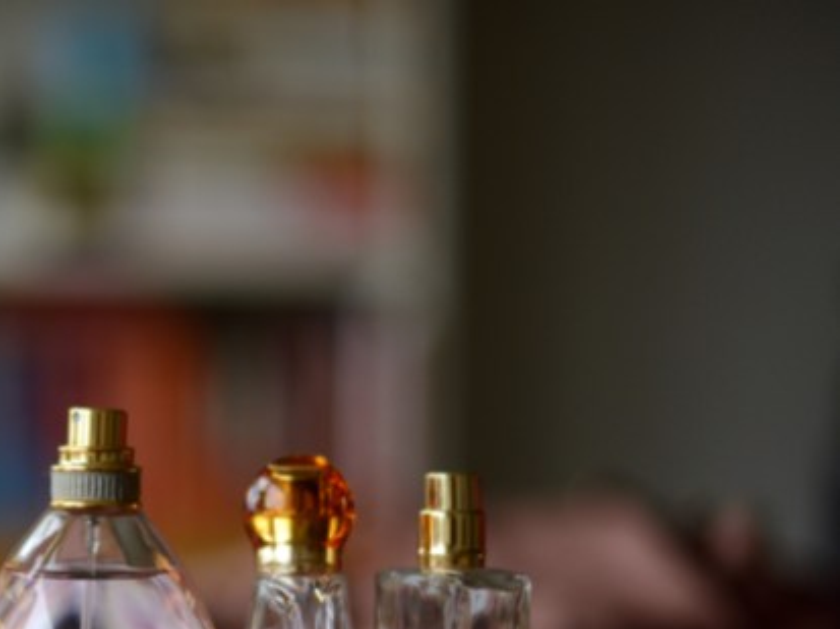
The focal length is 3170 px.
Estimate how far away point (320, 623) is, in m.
0.714
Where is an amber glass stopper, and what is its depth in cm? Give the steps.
Position in the image: (300, 513)
Edge pixels: (295, 568), (304, 454)
Span in pixels = sqrt((304 - 295)^2 + (568 - 454)^2) = 114 px
Actual span ≈ 2.6 cm
Distance from the camera = focal length * actual span / span in pixels = 3170 * 2.6 / 114 = 72.3 cm
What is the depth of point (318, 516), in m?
0.710
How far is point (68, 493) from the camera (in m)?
0.710
